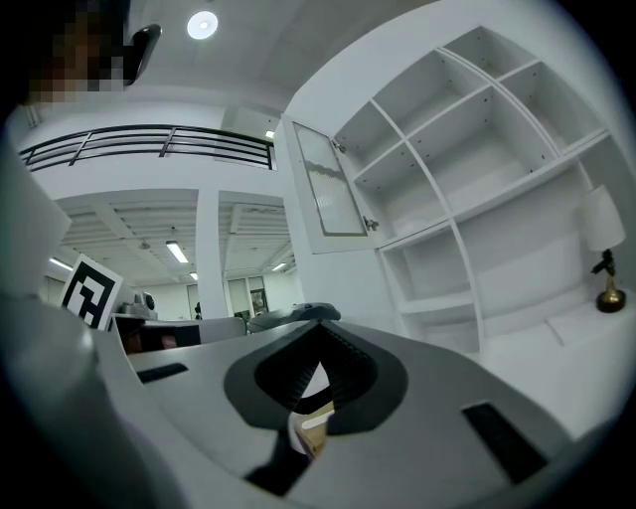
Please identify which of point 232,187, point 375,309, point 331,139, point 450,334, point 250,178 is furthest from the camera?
point 250,178

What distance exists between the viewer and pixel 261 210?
7.641 ft

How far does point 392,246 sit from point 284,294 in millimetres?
5265

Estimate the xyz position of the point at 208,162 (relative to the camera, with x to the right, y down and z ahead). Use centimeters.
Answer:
(-134.7, -106.3, 140.4)

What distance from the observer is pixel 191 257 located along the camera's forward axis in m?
3.210

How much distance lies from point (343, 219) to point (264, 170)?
1.909 meters

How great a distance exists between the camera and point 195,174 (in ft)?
4.210

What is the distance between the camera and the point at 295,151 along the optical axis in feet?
1.568

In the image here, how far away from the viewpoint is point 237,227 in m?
2.440

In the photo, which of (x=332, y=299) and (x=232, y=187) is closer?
(x=332, y=299)

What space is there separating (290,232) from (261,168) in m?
1.046

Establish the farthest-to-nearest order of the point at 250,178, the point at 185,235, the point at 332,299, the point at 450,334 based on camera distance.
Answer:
the point at 185,235
the point at 250,178
the point at 332,299
the point at 450,334

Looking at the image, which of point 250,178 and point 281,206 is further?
point 281,206

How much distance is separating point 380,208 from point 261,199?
1.604 meters

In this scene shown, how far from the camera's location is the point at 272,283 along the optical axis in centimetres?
527.0

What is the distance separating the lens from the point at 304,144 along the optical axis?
1.723 feet

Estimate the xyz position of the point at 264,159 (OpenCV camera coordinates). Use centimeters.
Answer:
(-92.2, -152.0, 219.2)

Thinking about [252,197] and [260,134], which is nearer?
[252,197]

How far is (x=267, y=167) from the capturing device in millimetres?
2167

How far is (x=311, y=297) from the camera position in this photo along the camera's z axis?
145.6 cm

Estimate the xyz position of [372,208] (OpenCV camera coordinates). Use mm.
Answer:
(241, -198, 663)

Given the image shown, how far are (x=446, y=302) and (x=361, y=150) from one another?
36.61 inches

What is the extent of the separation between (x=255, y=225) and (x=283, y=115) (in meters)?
2.428
